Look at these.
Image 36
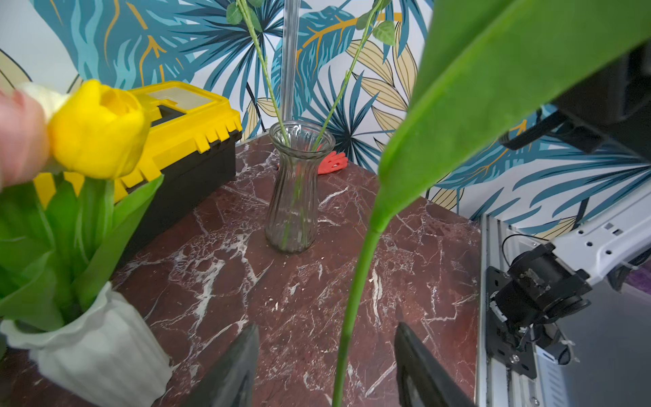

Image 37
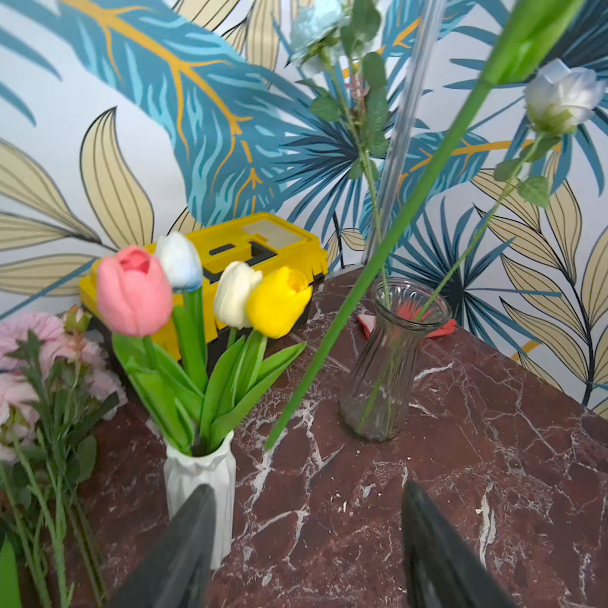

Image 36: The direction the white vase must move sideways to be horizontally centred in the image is right.
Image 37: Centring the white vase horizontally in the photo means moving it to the right.
